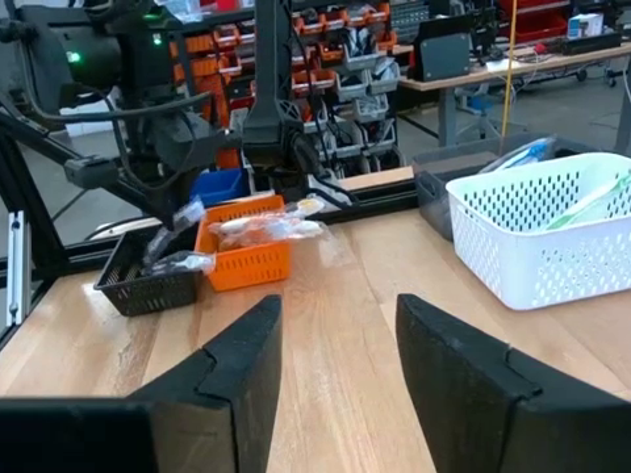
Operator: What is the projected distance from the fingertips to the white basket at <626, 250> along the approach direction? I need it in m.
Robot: 0.237 m
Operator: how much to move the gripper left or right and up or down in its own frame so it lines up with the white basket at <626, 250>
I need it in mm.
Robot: right: 271 mm, down: 80 mm
